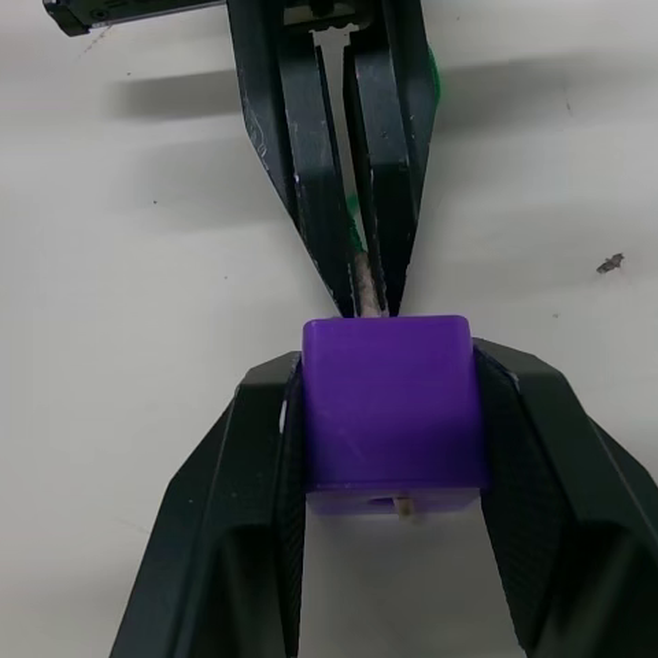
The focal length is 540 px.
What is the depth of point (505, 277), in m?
0.12
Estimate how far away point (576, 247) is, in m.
0.12
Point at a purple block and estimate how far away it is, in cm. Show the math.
Location: (392, 390)
Opposite edges: (390, 318), (398, 496)
Size in pixels = √((398 - 390)² + (496 - 318)²) = 178 px
True size ≈ 2.7 cm
Depth = focal length × true size / size in pixels = 540 × 2.7 / 178 = 8.2 cm
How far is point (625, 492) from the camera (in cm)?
6.0
